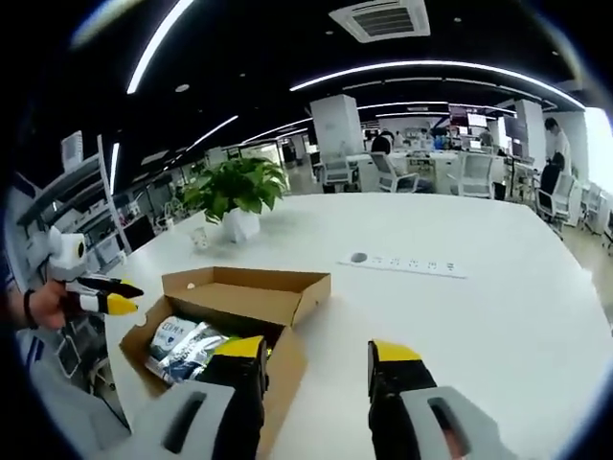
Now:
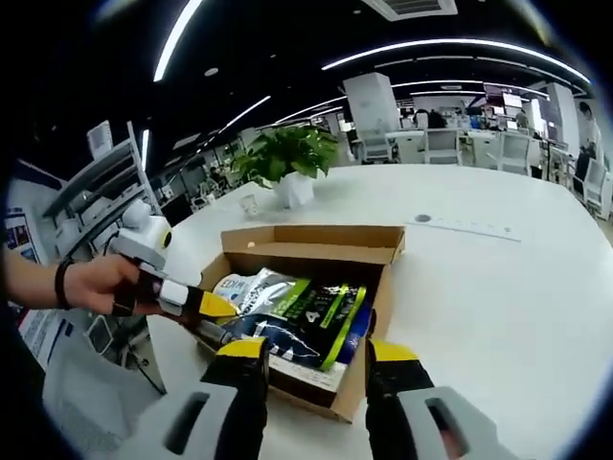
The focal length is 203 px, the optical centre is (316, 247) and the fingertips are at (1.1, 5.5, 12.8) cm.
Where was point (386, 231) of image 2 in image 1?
[311, 278]
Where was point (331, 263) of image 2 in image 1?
[248, 318]
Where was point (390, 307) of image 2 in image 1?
[300, 364]
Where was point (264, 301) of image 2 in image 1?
[199, 351]
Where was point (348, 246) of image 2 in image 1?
[277, 291]
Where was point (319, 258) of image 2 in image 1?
[237, 313]
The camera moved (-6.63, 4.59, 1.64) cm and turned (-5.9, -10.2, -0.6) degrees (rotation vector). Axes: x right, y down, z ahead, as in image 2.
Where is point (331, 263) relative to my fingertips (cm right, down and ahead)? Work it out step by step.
Same point in image 1: (248, 318)
Lens distortion: too large to triangulate
Depth by eye: about 24.1 cm
Right of the camera = (x - centre x) * depth / focal length = (331 - 316) * 24.1 / 203 = 1.8 cm
Down from the camera = (y - centre y) * depth / focal length = (263 - 247) * 24.1 / 203 = 1.9 cm
From the fingertips = (right, down, depth) - fingertips = (1.8, 1.9, 24.1) - (1.1, 5.5, 12.8) = (0.7, -3.6, 11.3) cm
Would the fingertips close on that exact spot? no
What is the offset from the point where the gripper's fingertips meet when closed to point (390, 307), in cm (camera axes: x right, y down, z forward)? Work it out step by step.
Same point in image 1: (300, 364)
Lens distortion: too large to triangulate
Depth by eye: about 22.9 cm
Right of the camera: about 9.0 cm
Down from the camera: about 7.3 cm
From the fingertips = (right, down, depth) - fingertips = (9.0, 7.3, 22.9) - (1.1, 5.5, 12.8) = (7.9, 1.8, 10.1) cm
Would the fingertips close on that exact spot? no
